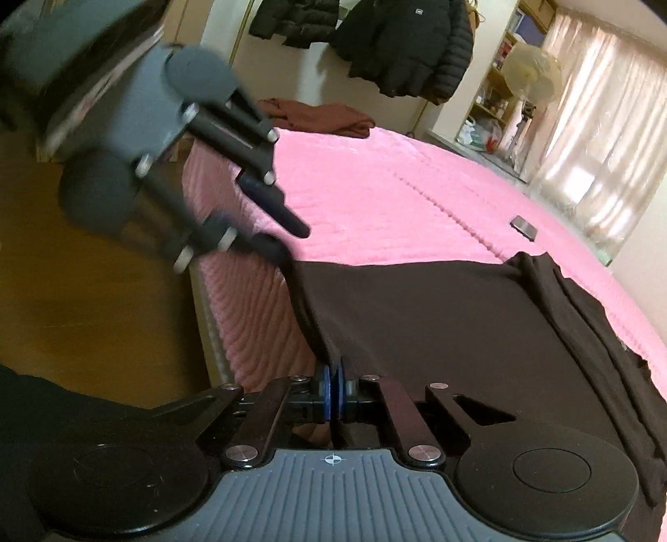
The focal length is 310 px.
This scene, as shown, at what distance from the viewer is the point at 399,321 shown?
0.656ft

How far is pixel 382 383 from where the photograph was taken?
0.091 m

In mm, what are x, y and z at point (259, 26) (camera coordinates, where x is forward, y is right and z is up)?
(1024, -351, 1184)

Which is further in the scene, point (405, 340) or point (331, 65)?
point (331, 65)

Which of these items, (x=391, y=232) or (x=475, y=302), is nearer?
(x=475, y=302)

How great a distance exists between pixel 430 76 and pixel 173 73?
1511mm

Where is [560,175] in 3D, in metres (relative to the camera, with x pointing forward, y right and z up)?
(1.610, 1.504, 0.751)

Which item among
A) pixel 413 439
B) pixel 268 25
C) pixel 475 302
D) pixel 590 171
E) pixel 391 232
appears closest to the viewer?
pixel 413 439

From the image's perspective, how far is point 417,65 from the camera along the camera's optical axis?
112.5 cm

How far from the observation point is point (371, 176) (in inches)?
19.27

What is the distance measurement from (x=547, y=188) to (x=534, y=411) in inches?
84.65

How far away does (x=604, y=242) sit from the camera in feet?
4.711

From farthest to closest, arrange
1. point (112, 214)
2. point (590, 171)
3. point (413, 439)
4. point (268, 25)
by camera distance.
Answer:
point (590, 171), point (268, 25), point (112, 214), point (413, 439)

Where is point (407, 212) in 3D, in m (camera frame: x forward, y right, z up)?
(0.415, 0.098, 0.103)

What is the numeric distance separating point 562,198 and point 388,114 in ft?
4.256

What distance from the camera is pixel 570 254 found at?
0.736m

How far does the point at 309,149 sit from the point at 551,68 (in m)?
1.962

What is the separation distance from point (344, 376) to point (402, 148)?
33.56 inches

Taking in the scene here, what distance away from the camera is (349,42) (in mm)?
1137

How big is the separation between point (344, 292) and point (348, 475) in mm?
150

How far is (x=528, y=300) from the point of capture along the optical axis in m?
0.335

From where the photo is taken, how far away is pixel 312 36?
1.154m

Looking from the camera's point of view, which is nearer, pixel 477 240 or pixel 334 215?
pixel 334 215
